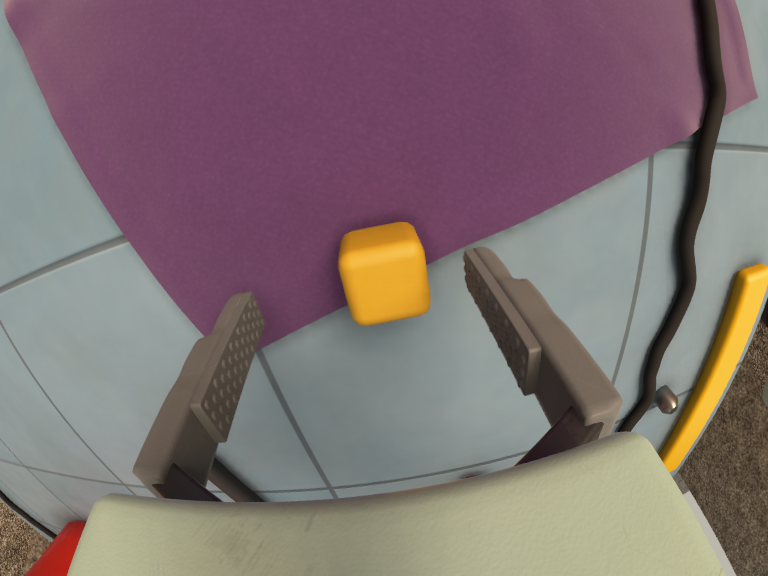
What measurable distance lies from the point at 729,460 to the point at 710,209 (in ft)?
8.157

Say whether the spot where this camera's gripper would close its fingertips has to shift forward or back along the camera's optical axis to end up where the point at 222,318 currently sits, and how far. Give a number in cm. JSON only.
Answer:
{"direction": "back", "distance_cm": 1.9}

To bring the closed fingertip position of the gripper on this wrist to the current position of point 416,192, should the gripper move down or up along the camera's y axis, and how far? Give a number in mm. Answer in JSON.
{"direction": "up", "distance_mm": 43}

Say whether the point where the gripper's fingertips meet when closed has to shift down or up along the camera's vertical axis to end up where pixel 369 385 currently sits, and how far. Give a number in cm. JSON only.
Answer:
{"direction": "down", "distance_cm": 5.9}

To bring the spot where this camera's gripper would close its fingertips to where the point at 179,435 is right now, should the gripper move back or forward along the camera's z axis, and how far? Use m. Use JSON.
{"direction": "back", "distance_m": 0.063}

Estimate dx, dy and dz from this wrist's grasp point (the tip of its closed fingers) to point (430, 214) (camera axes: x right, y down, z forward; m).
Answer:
(0.031, -0.034, 0.027)

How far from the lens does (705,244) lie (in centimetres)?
18.3

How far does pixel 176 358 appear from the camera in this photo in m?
0.196

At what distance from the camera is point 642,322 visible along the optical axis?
20.9 cm

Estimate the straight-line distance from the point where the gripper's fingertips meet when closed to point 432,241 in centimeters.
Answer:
5.0

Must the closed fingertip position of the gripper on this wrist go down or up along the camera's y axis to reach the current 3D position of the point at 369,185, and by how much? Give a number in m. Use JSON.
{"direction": "up", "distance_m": 0.045}

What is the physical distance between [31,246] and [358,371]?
0.763ft

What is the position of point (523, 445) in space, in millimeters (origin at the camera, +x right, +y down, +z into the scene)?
(115, 130, 261)

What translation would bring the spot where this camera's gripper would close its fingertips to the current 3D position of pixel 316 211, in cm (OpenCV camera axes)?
(-2.1, -3.5, 2.3)

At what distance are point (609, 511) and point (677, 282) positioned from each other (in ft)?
0.820

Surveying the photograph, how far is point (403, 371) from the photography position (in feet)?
0.689

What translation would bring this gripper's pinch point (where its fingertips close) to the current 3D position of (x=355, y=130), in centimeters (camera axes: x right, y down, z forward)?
(-0.3, -6.7, 0.7)

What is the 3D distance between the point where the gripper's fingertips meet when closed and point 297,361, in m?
0.089

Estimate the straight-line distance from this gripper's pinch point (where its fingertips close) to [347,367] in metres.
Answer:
0.086

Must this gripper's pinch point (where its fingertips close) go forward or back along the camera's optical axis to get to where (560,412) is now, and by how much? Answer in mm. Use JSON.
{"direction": "back", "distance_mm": 65}
